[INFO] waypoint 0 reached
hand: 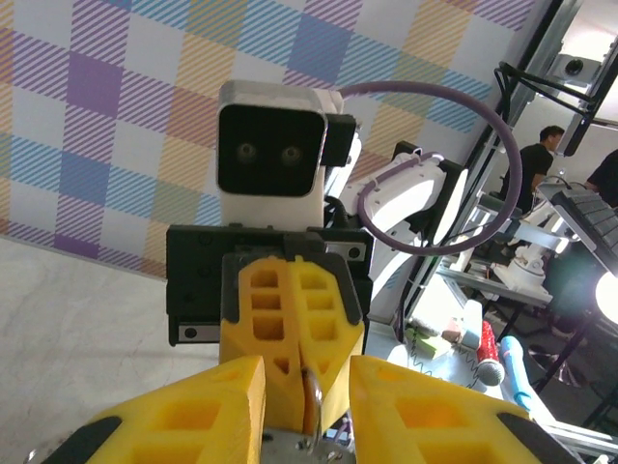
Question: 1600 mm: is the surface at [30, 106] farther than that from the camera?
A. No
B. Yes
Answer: A. No

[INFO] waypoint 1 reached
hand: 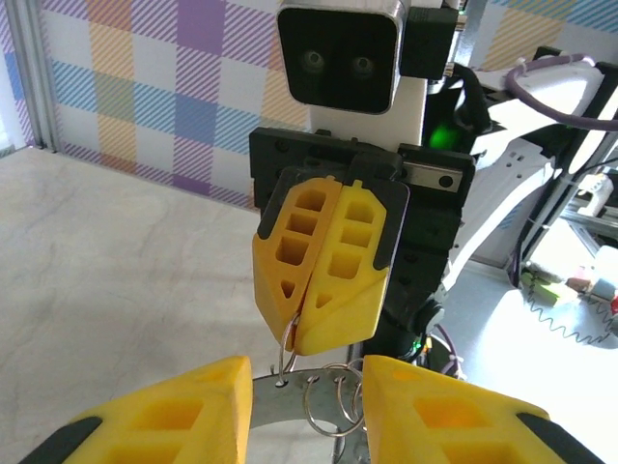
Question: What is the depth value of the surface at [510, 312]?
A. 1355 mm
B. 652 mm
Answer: B. 652 mm

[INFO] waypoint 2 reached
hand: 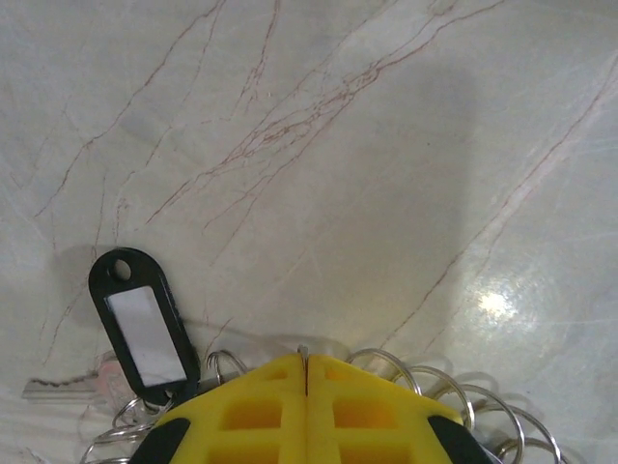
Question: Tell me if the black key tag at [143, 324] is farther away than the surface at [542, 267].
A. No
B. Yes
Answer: B. Yes

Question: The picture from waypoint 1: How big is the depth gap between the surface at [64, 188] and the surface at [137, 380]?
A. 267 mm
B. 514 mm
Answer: A. 267 mm

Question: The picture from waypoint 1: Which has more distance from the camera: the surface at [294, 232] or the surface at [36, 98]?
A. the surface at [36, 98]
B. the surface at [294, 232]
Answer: A. the surface at [36, 98]

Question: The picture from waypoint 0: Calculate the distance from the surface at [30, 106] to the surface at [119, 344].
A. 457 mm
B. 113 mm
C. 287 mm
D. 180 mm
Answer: A. 457 mm

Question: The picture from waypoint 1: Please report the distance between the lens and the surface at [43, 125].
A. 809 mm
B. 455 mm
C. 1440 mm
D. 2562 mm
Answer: A. 809 mm

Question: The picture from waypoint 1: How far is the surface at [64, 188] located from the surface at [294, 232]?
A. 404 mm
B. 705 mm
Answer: B. 705 mm

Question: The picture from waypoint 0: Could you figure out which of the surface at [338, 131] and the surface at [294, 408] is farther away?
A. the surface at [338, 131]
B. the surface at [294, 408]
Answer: A. the surface at [338, 131]

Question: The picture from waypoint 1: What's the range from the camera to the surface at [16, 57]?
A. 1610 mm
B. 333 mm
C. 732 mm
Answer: C. 732 mm

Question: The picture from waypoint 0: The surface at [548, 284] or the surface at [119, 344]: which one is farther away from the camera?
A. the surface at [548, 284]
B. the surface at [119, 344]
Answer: A. the surface at [548, 284]

